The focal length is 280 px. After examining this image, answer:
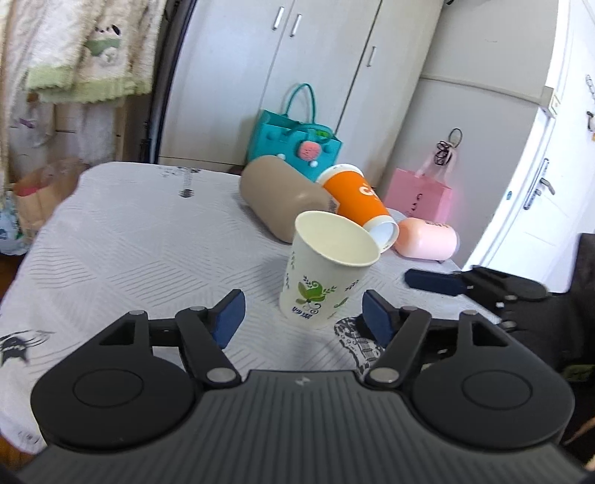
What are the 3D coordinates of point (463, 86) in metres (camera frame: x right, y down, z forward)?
(0.678, -0.592, 0.894)

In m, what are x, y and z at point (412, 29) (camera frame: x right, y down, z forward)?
(0.511, -0.906, 0.936)

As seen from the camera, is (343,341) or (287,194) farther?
(287,194)

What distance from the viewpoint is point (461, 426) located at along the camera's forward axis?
0.037 meters

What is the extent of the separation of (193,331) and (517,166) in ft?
3.261

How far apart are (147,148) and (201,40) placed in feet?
1.840

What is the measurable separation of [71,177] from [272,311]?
920mm

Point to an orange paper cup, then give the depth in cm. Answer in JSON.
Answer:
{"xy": [357, 201], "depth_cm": 36.2}

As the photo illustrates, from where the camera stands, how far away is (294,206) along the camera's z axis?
0.936 feet

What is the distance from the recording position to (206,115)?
883 mm

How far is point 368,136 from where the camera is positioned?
1.184 meters

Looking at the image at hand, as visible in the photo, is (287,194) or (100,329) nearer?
(100,329)

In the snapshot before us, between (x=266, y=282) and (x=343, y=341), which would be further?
(x=266, y=282)

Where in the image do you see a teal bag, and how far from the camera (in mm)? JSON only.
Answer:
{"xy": [294, 145], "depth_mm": 861}

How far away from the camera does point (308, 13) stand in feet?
2.574

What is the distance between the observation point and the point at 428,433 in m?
0.038

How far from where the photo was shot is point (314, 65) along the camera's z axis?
3.009 feet

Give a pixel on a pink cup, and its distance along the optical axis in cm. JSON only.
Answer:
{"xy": [428, 238], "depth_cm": 37.2}

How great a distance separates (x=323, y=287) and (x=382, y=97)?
1.155m

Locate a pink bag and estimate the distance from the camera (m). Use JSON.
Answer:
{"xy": [417, 194], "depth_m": 1.042}

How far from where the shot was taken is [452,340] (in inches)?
3.36

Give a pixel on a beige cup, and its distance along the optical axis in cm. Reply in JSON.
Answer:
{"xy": [283, 197], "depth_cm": 29.2}
